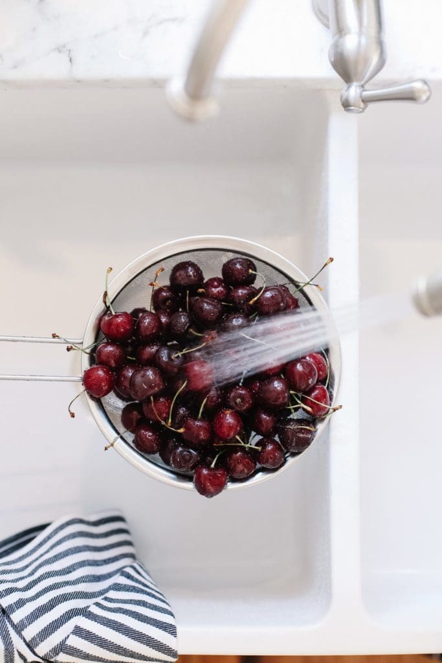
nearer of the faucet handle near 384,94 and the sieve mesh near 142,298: faucet handle
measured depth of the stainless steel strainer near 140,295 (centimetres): 77
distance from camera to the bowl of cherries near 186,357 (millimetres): 708
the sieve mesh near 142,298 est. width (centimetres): 17
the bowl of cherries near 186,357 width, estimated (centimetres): 20
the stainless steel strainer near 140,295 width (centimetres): 20
